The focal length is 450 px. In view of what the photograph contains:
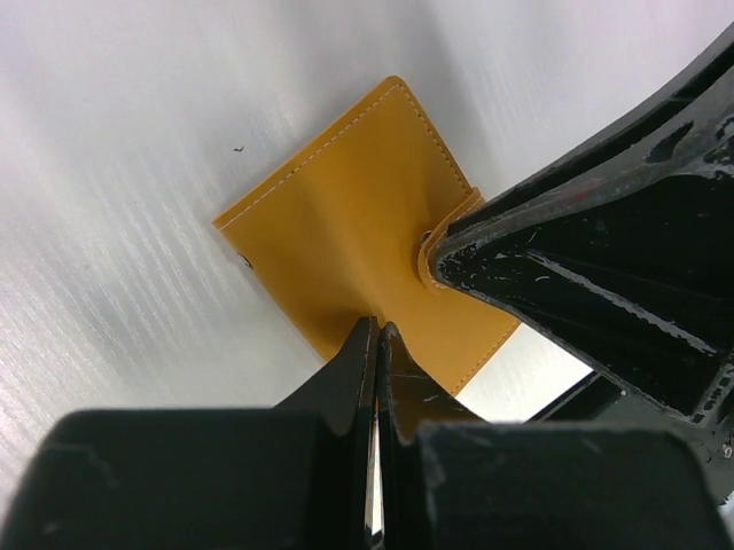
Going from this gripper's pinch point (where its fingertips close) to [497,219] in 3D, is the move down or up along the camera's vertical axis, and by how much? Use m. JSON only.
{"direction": "up", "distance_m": 0.035}

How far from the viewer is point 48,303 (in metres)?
0.126

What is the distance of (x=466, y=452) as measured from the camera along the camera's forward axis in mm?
32

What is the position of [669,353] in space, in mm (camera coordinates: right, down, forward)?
(73, 19, 110)

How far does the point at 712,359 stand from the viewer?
0.096m

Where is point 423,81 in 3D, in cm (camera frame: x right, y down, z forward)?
(1.8, -7.0, 16.2)

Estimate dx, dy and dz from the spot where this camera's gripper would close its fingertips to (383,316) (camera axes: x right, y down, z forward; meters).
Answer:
(0.003, -0.005, 0.008)

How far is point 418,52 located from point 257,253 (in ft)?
0.300

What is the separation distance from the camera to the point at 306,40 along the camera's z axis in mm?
144

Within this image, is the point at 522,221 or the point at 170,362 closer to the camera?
the point at 522,221

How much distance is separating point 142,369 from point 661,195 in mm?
147

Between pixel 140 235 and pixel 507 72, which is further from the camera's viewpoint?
pixel 507 72

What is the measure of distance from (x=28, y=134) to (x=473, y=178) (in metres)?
0.144

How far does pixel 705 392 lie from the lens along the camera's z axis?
100mm

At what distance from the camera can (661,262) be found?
10.0 centimetres

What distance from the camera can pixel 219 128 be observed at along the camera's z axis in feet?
0.451

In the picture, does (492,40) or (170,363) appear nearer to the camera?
(170,363)

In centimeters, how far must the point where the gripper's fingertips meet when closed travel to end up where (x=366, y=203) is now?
4.3

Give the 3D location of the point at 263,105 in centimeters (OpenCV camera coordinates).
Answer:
(-3.5, -5.4, 14.1)

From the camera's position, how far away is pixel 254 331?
0.151m

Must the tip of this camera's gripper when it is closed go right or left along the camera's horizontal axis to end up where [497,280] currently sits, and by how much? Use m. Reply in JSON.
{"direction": "right", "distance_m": 0.036}

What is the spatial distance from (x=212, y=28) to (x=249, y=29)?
0.011m

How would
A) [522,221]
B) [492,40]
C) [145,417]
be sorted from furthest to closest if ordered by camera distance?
[492,40]
[522,221]
[145,417]

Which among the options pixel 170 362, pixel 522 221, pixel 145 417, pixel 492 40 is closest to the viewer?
pixel 145 417

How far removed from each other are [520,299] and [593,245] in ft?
0.096

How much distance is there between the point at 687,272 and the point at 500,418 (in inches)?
4.81

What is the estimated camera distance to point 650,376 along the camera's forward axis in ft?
0.364
